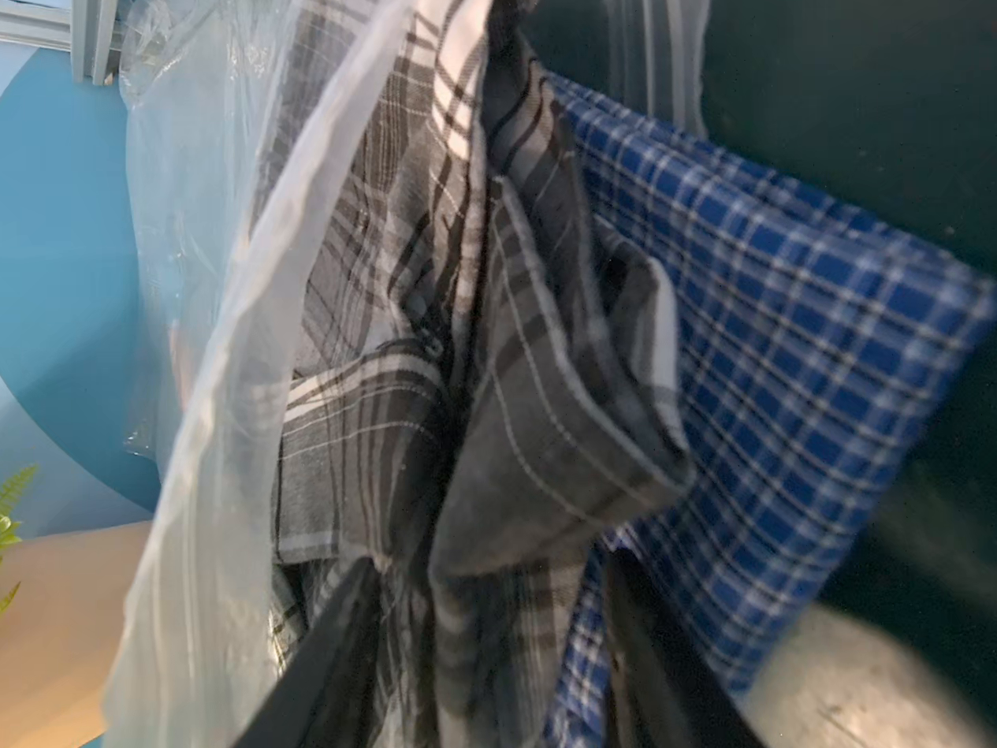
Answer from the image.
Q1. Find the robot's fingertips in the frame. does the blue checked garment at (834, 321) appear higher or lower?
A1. Higher.

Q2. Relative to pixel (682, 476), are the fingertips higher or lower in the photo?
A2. Lower.

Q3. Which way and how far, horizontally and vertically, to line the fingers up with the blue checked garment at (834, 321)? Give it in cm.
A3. 4.7 cm right, 5.5 cm up.

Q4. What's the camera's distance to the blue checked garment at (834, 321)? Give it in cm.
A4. ~6.9 cm.

